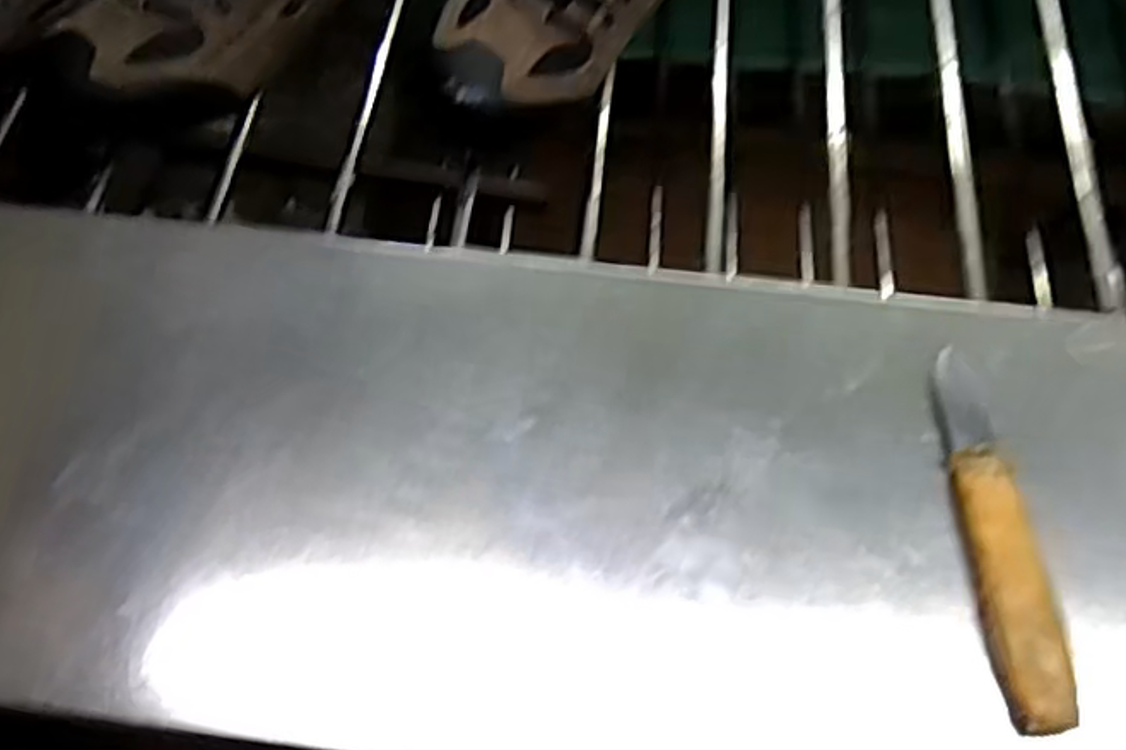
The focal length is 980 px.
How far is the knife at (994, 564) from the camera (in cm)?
41.4
